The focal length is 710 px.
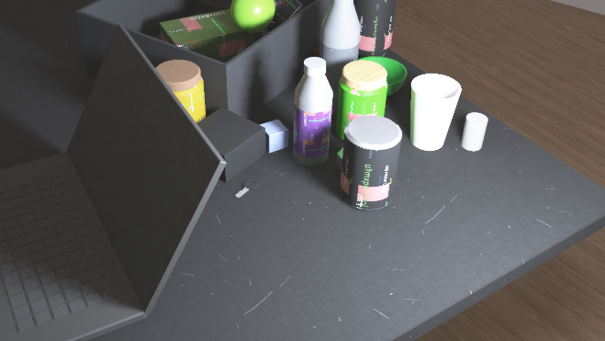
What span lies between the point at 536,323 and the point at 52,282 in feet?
4.788

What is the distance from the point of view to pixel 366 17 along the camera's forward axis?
1.213m

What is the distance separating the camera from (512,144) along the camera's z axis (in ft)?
3.546

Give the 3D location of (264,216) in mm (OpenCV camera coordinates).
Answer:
(-50, 61, 940)

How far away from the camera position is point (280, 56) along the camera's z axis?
1134mm

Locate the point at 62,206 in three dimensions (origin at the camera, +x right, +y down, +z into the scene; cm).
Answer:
(-31.6, 4.7, 92.6)

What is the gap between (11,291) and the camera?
80.9 cm

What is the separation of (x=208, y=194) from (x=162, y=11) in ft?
2.188

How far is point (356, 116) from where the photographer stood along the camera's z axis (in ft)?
3.376

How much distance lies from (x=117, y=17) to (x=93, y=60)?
9.1 centimetres

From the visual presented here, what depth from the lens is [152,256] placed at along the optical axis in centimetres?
79.5

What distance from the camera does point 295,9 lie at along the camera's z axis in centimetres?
122.8

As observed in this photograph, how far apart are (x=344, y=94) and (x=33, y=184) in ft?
1.480

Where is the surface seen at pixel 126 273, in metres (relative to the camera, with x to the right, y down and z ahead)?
(-0.210, 0.122, 0.837)

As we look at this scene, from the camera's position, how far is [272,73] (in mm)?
1130

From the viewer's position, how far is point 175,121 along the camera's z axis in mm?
797
